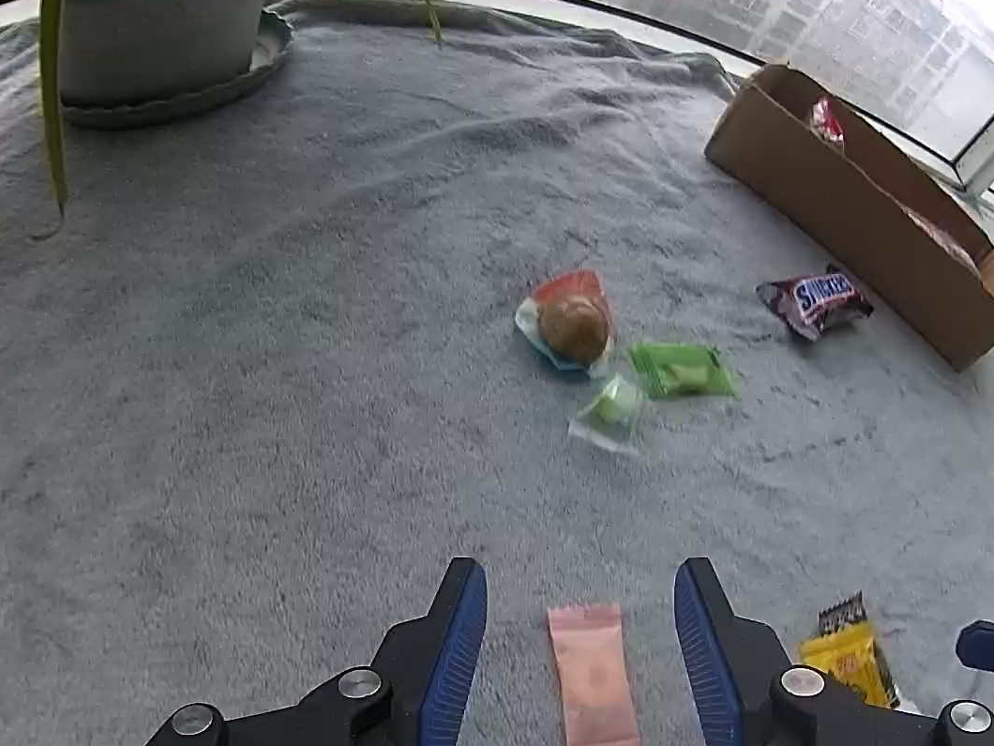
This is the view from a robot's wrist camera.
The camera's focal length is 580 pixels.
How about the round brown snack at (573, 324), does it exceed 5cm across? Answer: No.
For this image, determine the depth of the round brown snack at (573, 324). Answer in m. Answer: 0.203m.
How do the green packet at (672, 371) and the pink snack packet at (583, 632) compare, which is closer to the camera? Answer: The pink snack packet.
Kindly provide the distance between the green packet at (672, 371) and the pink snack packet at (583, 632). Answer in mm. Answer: 111mm.
